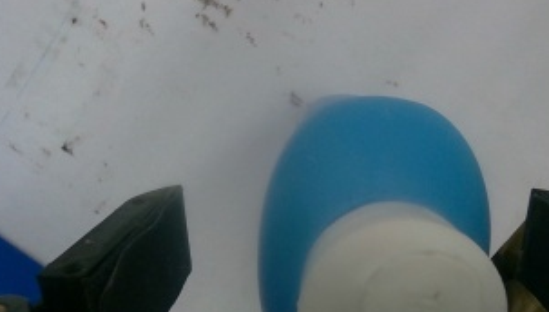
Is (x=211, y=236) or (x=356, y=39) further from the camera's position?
(x=211, y=236)

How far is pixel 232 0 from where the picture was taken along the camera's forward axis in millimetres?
236

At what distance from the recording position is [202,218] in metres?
0.254

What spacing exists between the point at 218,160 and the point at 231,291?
0.284 feet

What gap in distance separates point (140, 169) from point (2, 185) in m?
0.089

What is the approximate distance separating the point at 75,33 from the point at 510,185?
11.06 inches

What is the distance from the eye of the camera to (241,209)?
251 mm

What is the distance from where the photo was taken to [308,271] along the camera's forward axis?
6.2 centimetres

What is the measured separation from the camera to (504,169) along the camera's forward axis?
0.233 meters

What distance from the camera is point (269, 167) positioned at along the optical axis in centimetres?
24.6

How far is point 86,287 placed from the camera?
6.3 cm

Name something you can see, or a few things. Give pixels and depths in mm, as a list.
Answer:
- bottle (374, 167): 77 mm
- white cap (404, 311): 50 mm

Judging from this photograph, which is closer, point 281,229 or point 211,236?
point 281,229

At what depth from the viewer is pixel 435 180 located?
7.7cm

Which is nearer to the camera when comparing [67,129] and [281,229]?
[281,229]

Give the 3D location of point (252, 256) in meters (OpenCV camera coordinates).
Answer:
(-0.014, 0.065, 0.254)

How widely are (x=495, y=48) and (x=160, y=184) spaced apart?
22.1 centimetres

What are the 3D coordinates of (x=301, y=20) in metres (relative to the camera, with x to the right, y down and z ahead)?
(0.016, -0.079, 0.234)
